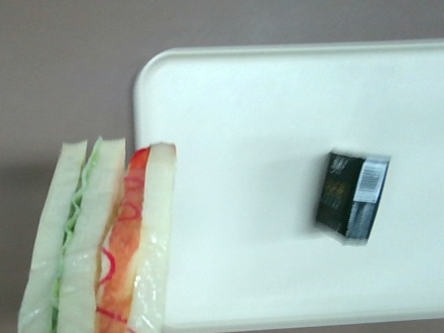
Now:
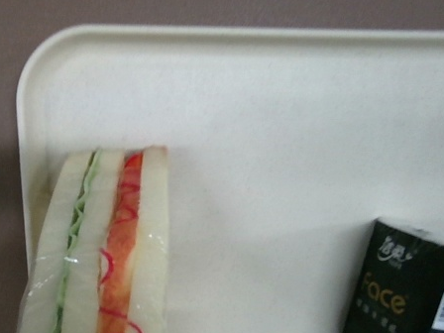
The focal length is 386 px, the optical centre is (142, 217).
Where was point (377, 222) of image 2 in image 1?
[331, 153]
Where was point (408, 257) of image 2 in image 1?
[343, 167]
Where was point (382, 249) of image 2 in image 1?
[331, 166]
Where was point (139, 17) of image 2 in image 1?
[196, 44]
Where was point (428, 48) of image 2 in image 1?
[354, 53]
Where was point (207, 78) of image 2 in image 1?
[234, 75]
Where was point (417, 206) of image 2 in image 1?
[354, 143]
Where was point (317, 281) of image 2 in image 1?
[298, 189]
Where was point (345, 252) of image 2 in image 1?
[314, 171]
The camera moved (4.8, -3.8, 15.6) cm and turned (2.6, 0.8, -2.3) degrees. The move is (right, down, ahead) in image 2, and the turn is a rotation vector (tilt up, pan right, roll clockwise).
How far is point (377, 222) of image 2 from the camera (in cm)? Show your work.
In image 1: (331, 153)
Lens distortion: small
With the camera's turn undone = (331, 153) rotated by (-2.6, -0.8, 2.3) degrees = (325, 179)
Shift in x = 325 - 377 = -52 px
Pixels from centre = 325 - 142 = 183 px
Depth = (focal length * move right - pixels from centre * move ahead) / shift = (386 * 4.8 - 183 * 15.6) / (-52) = (1852.8 - 2854.8) / (-52) = -1002 / (-52) = 19.3 cm
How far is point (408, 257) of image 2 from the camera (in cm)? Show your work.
In image 1: (343, 167)
Lens distortion: small
With the camera's turn undone = (343, 167) rotated by (-2.6, -0.8, 2.3) degrees = (337, 193)
Shift in x = 337 - 408 = -71 px
Pixels from centre = 337 - 142 = 195 px
Depth = (focal length * move right - pixels from centre * move ahead) / shift = (386 * 4.8 - 195 * 15.6) / (-71) = (1852.8 - 3042) / (-71) = -1189.2 / (-71) = 16.7 cm
